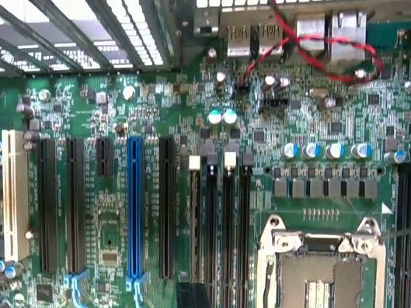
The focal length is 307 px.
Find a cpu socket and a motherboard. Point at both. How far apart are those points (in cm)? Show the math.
Cpu socket: pixel (318, 281), depth: about 19.1 cm
Motherboard: pixel (152, 142), depth: about 20.0 cm
Offset across the image: about 13.7 cm
Depth offset = 20.0 - 19.1 = 0.9 cm
Straight-line distance = sqrt(offset across the image^2 + depth offset^2) = sqrt(13.7^2 + 0.9^2) = 13.7 cm
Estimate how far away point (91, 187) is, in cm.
20.7
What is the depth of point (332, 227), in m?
0.189
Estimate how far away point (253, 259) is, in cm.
19.6
